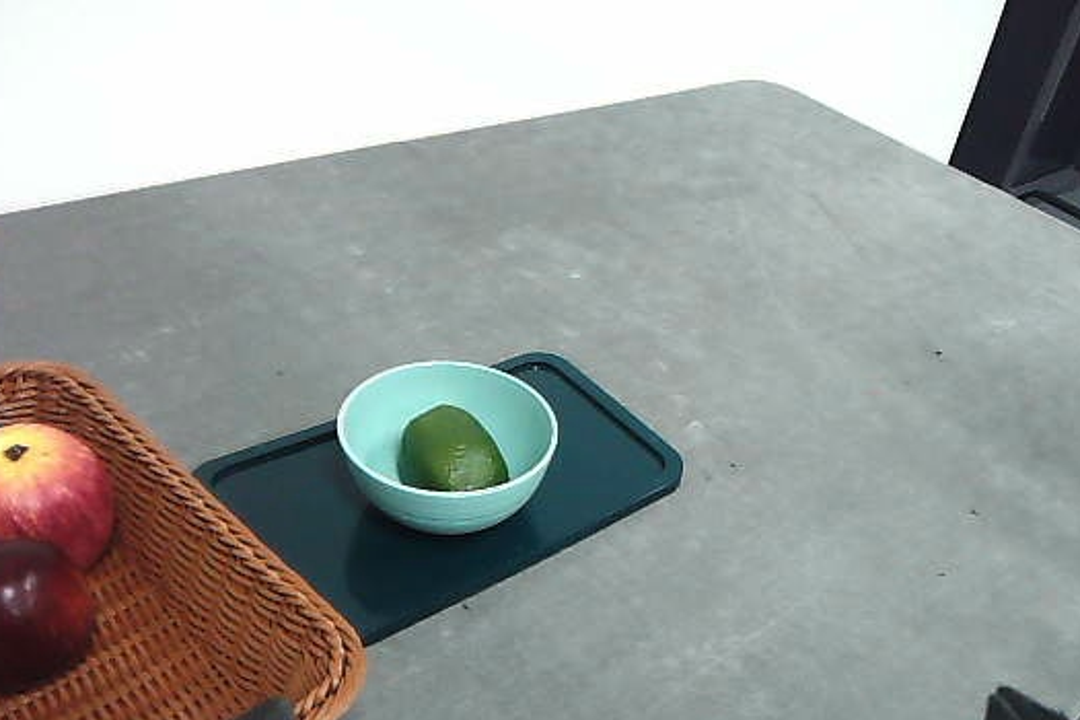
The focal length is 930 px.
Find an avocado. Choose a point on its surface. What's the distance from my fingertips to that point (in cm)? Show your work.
Where the fingertips would meet: pixel (652, 718), depth ≈ 12.3 cm
Avocado: pixel (455, 451), depth ≈ 53.4 cm
Ahead = object depth - fingertip depth = 53.4 - 12.3 = 41.1 cm
Right of the fingertips ≈ -10.9 cm
Down from the fingertips ≈ -5.4 cm
Total distance = √(ahead² + right² + down²) = √(41.1² + (-10.9)² + (-5.4)²) = 42.9 cm
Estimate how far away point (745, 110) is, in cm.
113.5
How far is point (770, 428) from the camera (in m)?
0.672
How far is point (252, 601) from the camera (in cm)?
43.0
